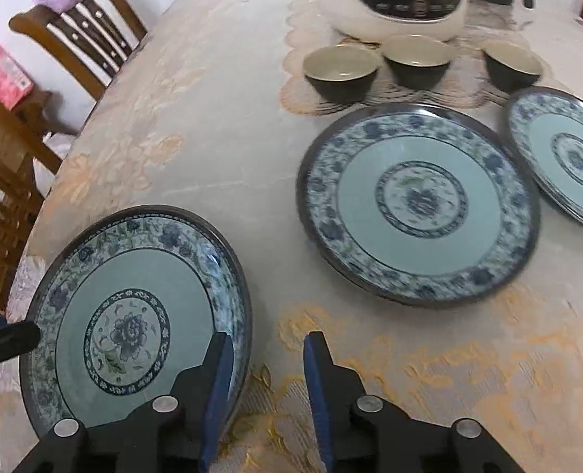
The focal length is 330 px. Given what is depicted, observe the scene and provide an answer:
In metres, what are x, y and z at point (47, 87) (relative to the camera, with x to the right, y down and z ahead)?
(-1.190, -0.771, 1.189)

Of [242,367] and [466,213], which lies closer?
[242,367]

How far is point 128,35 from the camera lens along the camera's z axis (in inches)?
34.52

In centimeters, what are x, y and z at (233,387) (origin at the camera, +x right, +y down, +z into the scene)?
(-2.5, 6.8, 13.6)

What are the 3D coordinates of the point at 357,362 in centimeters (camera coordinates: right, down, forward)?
(3.3, 6.1, 15.2)

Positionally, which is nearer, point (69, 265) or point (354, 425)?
point (354, 425)

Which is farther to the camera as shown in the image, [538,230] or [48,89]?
[48,89]

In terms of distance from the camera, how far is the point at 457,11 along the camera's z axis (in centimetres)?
23.5

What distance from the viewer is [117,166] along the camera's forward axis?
0.271 m

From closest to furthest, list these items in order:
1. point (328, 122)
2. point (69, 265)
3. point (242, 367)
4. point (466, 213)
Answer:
point (242, 367) < point (466, 213) < point (69, 265) < point (328, 122)

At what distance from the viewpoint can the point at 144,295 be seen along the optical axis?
186mm

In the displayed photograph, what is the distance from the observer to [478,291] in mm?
143

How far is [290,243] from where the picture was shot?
0.636 feet

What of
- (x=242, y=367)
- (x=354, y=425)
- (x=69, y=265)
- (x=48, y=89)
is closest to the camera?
(x=354, y=425)

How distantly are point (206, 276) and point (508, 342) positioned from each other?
6.69 inches

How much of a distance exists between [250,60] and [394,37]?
6.09 inches

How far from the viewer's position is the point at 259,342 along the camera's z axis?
16.6cm

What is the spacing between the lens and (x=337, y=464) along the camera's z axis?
0.203ft

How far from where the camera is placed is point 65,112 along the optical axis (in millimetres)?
1340

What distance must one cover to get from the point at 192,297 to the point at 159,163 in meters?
0.137

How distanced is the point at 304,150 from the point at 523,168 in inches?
6.01

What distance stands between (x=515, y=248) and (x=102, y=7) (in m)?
1.203

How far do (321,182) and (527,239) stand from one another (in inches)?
5.07
